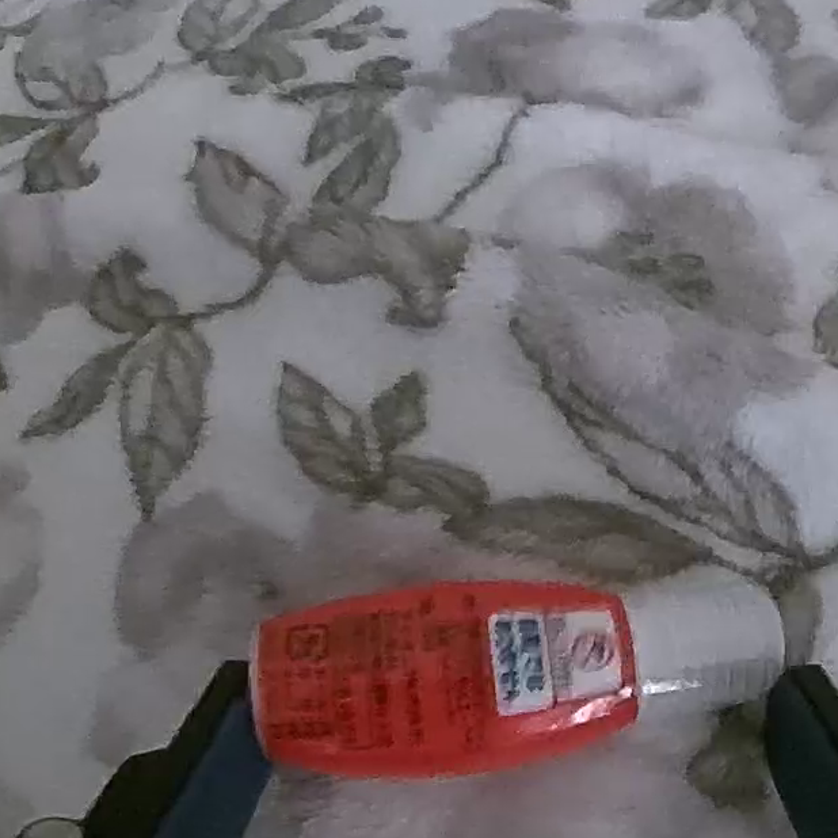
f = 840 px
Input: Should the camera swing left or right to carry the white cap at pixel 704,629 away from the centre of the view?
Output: left
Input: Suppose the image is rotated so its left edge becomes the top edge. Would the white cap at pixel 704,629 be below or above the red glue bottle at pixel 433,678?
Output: below
